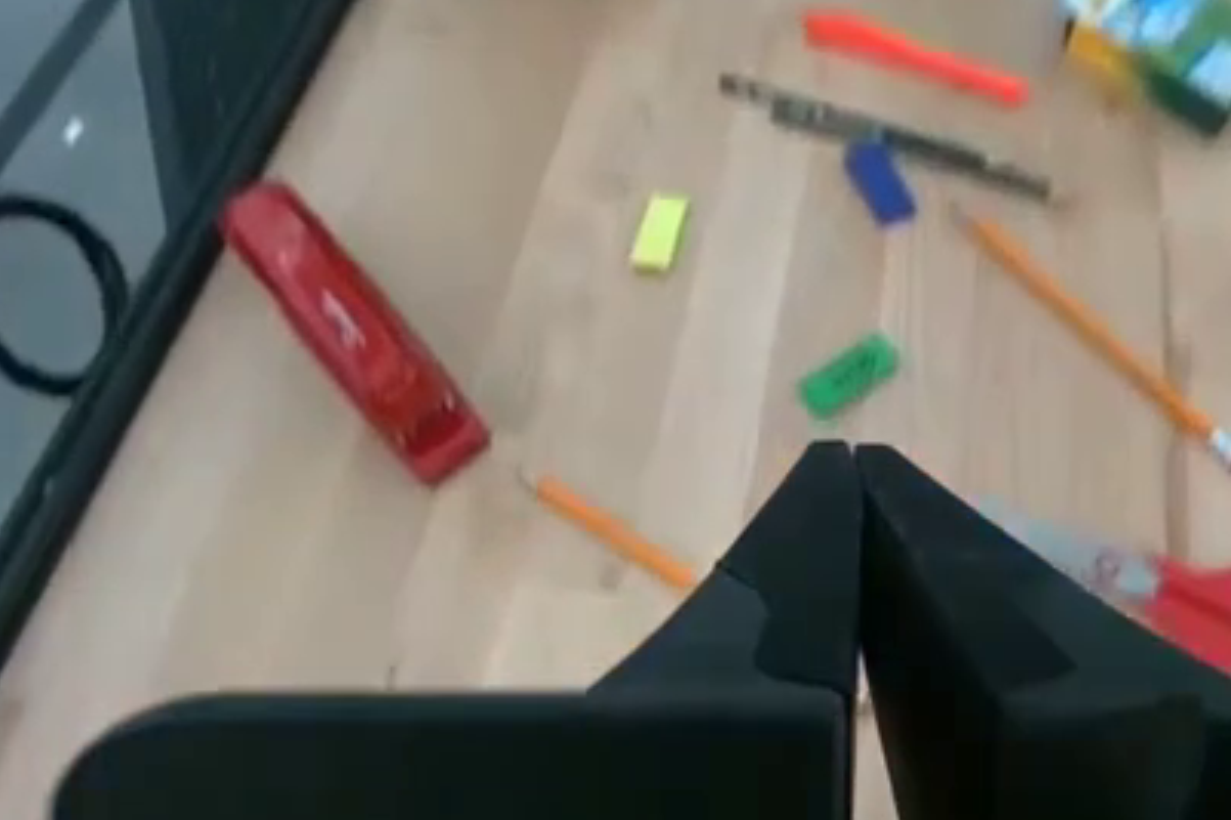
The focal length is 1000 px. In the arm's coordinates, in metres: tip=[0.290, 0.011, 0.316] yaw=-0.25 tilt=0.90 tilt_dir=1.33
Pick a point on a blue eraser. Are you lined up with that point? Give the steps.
Blue eraser: pixel (870, 161)
Spot straight below the gripper: (805, 807)
Gap right in the image ~ 0.040 m
Gap up in the image ~ 0.314 m
Image right, in the arm's axes = (cos(yaw), sin(yaw)) = (cos(-0.25), sin(-0.25)) = (0.969, -0.247)
Image up, in the arm's axes = (-sin(yaw), cos(yaw)) = (0.247, 0.969)
Move = gap right * image right + gap up * image up = 0.040 * (0.969, -0.247) + 0.314 * (0.247, 0.969) = (0.116, 0.294) m
Goal = tip + move = (0.290, 0.011) + (0.116, 0.294) = (0.406, 0.305) m
Length of the move = sqrt(0.116**2 + 0.294**2) = 0.316 m
Lined up (within 0.02 m)? 0.316 >= 0.02, so no
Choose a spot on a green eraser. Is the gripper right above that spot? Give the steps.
Green eraser: pixel (864, 367)
Spot straight below the gripper: (805, 807)
Gap right in the image ~ 0.031 m
Gap up in the image ~ 0.190 m
Image right, in the arm's axes = (cos(yaw), sin(yaw)) = (cos(-0.25), sin(-0.25)) = (0.969, -0.247)
Image up, in the arm's axes = (-sin(yaw), cos(yaw)) = (0.247, 0.969)
Move = gap right * image right + gap up * image up = 0.031 * (0.969, -0.247) + 0.190 * (0.247, 0.969) = (0.077, 0.176) m
Goal = tip + move = (0.290, 0.011) + (0.077, 0.176) = (0.367, 0.187) m
Length of the move = sqrt(0.077**2 + 0.176**2) = 0.192 m
Lined up (within 0.02 m)? 0.192 >= 0.02, so no
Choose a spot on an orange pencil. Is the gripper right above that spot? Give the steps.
Orange pencil: pixel (986, 231)
Spot straight below the gripper: (805, 807)
Gap right in the image ~ 0.099 m
Gap up in the image ~ 0.269 m
Image right, in the arm's axes = (cos(yaw), sin(yaw)) = (cos(-0.25), sin(-0.25)) = (0.969, -0.247)
Image up, in the arm's axes = (-sin(yaw), cos(yaw)) = (0.247, 0.969)
Move = gap right * image right + gap up * image up = 0.099 * (0.969, -0.247) + 0.269 * (0.247, 0.969) = (0.162, 0.236) m
Goal = tip + move = (0.290, 0.011) + (0.162, 0.236) = (0.452, 0.247) m
Length of the move = sqrt(0.162**2 + 0.236**2) = 0.286 m
Lined up (within 0.02 m)? 0.286 >= 0.02, so no
